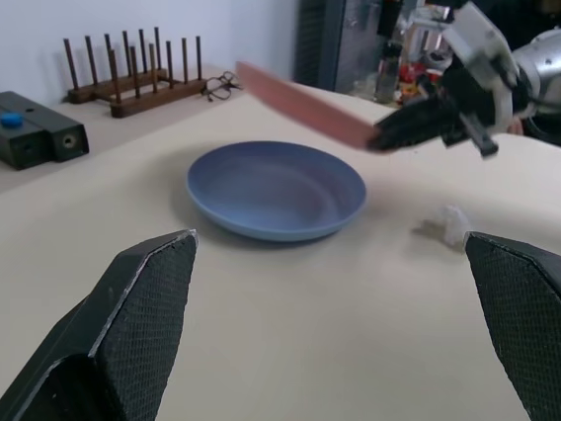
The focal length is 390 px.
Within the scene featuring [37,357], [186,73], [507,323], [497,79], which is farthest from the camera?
[186,73]

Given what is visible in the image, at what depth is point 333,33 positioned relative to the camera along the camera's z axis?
3.623ft

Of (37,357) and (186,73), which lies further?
(186,73)

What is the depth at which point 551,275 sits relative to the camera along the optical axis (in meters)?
0.069

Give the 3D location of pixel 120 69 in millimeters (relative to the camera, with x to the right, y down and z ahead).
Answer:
(-277, -246, 681)

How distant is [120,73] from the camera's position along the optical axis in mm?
682

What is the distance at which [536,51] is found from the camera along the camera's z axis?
327 mm

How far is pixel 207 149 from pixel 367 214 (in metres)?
0.227

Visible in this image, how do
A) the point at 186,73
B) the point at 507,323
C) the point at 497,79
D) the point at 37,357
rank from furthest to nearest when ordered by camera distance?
the point at 186,73 → the point at 497,79 → the point at 507,323 → the point at 37,357

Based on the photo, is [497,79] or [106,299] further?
[497,79]

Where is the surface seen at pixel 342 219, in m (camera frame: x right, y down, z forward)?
(0.057, 0.009, 0.356)

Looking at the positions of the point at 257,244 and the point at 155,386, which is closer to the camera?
the point at 155,386

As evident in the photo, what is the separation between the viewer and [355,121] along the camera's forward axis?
37.5cm

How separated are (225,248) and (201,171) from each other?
4.46 inches

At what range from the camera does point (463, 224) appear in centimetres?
36.7

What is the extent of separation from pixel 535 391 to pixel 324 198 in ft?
1.144

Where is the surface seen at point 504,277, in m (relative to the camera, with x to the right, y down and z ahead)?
(0.049, 0.015, 0.083)

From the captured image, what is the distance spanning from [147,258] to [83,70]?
2.170 feet

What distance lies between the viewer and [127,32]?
671 mm

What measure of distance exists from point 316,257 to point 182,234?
0.252 metres

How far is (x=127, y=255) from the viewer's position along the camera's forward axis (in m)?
0.079

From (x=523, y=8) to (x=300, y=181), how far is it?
109.6 centimetres

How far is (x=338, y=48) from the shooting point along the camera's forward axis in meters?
1.119
